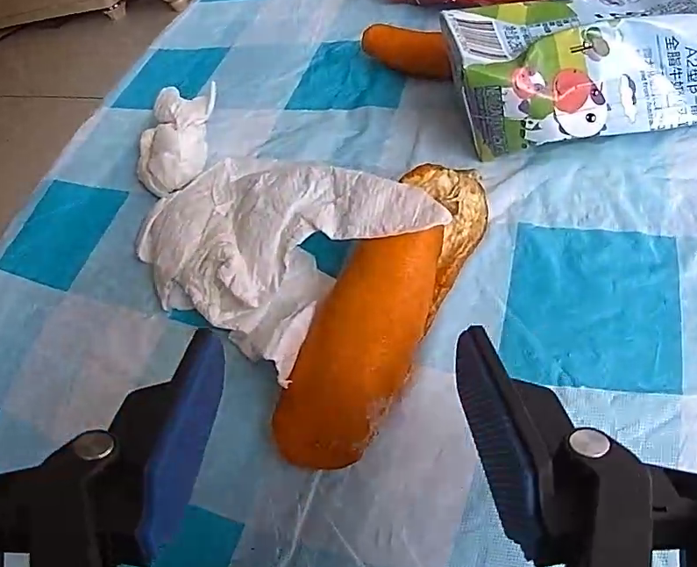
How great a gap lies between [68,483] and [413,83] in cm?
20.8

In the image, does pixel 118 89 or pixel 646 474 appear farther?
pixel 118 89

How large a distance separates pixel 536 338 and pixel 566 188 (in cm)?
5.9

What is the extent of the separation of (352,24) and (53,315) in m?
0.208

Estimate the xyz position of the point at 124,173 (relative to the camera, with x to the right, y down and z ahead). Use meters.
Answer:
(-0.106, -0.050, 0.234)

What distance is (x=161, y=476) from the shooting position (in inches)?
3.03

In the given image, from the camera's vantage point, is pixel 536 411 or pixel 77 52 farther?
pixel 77 52

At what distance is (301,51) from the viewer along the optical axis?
26.1 cm

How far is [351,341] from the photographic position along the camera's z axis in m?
0.139

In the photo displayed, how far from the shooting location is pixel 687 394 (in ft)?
0.410

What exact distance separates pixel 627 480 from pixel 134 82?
0.998 feet

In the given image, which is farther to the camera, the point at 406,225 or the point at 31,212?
the point at 31,212

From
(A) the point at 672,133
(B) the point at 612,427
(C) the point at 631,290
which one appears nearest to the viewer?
(B) the point at 612,427

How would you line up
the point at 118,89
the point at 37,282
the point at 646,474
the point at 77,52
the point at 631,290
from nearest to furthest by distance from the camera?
the point at 646,474 < the point at 631,290 < the point at 37,282 < the point at 118,89 < the point at 77,52

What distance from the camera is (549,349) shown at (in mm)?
145

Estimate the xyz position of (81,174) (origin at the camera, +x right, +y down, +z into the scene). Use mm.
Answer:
(-133, -51, 241)

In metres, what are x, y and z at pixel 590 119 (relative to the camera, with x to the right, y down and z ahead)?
(0.082, -0.053, 0.163)

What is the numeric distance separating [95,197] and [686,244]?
0.794ft

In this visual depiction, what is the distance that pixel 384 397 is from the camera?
136mm

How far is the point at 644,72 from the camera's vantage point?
15.9cm

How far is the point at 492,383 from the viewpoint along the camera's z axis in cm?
9.6

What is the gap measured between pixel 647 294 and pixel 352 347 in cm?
8.9

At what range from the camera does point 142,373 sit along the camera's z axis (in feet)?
0.557
